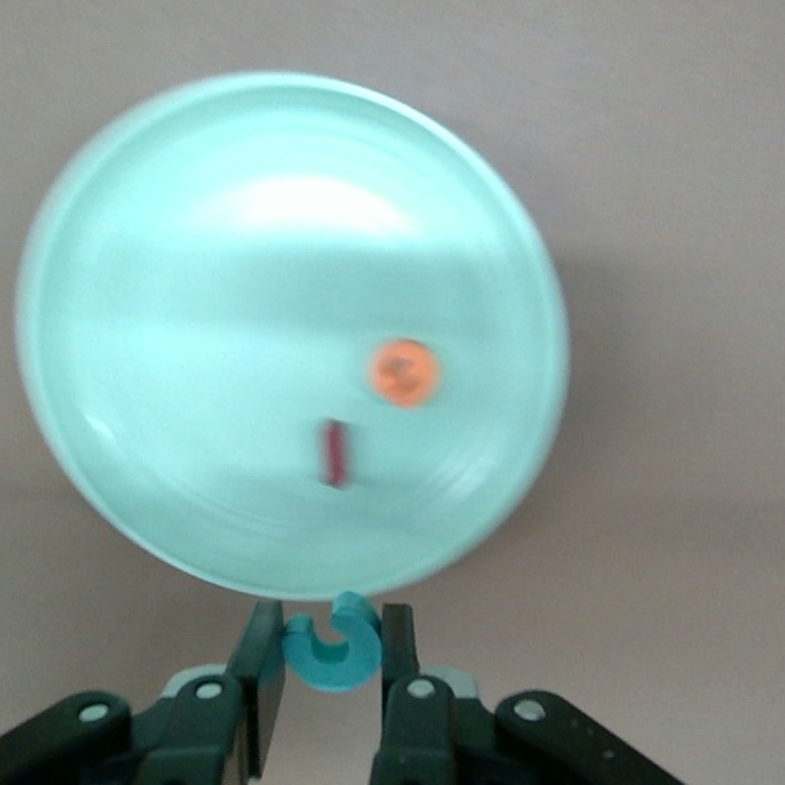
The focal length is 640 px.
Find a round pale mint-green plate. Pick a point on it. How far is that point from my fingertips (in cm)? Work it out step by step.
Where the fingertips would meet: pixel (330, 639), depth ≈ 16.4 cm
Round pale mint-green plate: pixel (260, 228), depth ≈ 23.5 cm
Forward = object depth − fingertip depth = 23.5 − 16.4 = 7.1 cm
Right of the fingertips ≈ -3.0 cm
Down from the fingertips ≈ -12.6 cm
Straight-line distance = √(forward² + right² + down²) = √(7.1² + (-3.0)² + (-12.6)²) = 14.8 cm
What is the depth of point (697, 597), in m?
0.290
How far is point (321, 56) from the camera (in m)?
0.222
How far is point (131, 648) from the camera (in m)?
0.307
